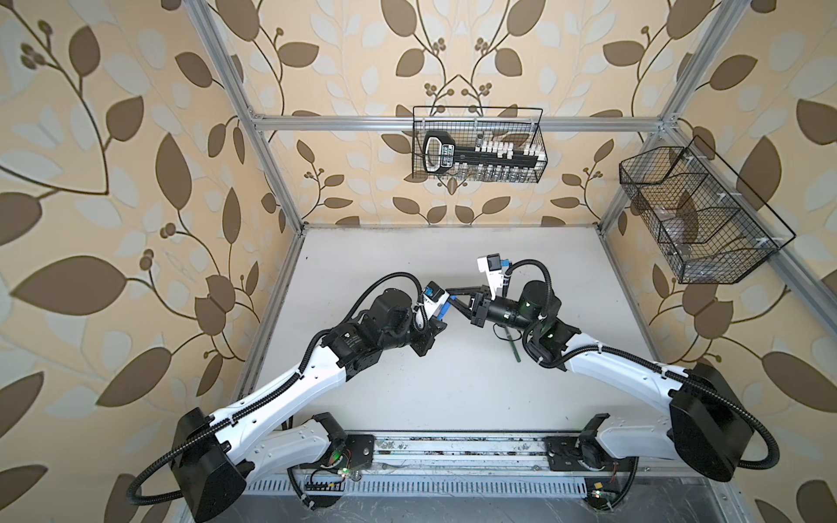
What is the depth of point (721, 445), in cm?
40.8
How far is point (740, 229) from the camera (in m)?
0.678
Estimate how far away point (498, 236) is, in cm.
121.0
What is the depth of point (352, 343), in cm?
53.4
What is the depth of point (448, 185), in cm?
112.7
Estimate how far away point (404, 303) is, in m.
0.560
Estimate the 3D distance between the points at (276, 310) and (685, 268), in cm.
109.6
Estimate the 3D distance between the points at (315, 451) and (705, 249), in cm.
96.0
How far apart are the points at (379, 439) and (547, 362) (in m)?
0.461
